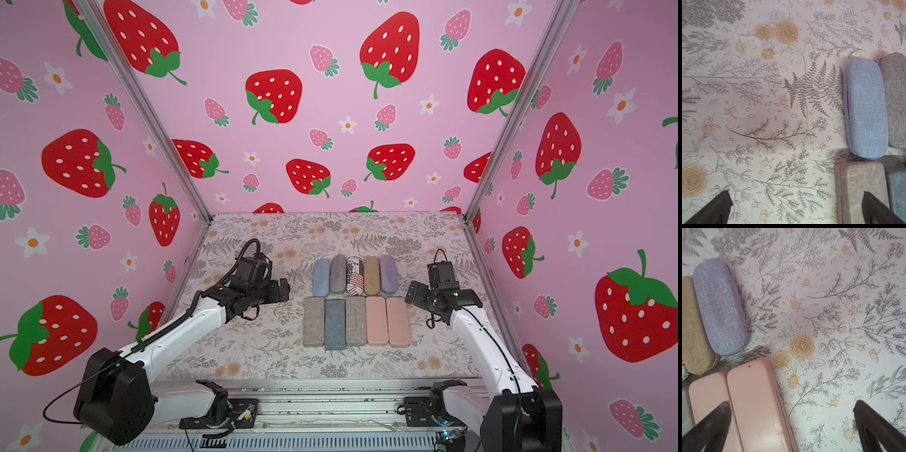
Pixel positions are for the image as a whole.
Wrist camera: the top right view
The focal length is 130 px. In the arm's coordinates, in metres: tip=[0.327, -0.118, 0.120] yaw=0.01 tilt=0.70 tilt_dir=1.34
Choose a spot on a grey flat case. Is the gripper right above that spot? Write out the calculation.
Grey flat case: pixel (849, 178)
Where the gripper would land: (785, 172)
Error right in the picture ~ 0.087 m
Error up in the picture ~ -0.005 m
Picture right, in the arm's axes = (cos(yaw), sin(yaw)) = (cos(0.01), sin(0.01)) = (1.000, 0.010)
Picture up, in the arm's axes = (-sin(yaw), cos(yaw)) = (-0.010, 1.000)
Move = error right * picture right + error up * picture up = 0.087 * (1.000, 0.010) + (-0.005) * (-0.010, 1.000) = (0.087, -0.004) m
Target = tip + move = (0.327, -0.118) + (0.087, -0.004) = (0.414, -0.122) m
Distance to move = sqrt(0.087**2 + (-0.004)**2) = 0.087 m
Lined up (within 0.02 m)? 0.087 >= 0.02, so no
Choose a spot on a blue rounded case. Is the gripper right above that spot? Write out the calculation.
Blue rounded case: pixel (867, 108)
Where the gripper would land: (785, 172)
Error right in the picture ~ 0.123 m
Error up in the picture ~ 0.092 m
Picture right, in the arm's axes = (cos(yaw), sin(yaw)) = (cos(0.01), sin(0.01)) = (1.000, 0.010)
Picture up, in the arm's axes = (-sin(yaw), cos(yaw)) = (-0.010, 1.000)
Move = error right * picture right + error up * picture up = 0.123 * (1.000, 0.010) + 0.092 * (-0.010, 1.000) = (0.122, 0.093) m
Target = tip + move = (0.327, -0.118) + (0.122, 0.093) = (0.449, -0.025) m
Distance to move = sqrt(0.122**2 + 0.093**2) = 0.153 m
Lined up (within 0.02 m)? 0.153 >= 0.02, so no
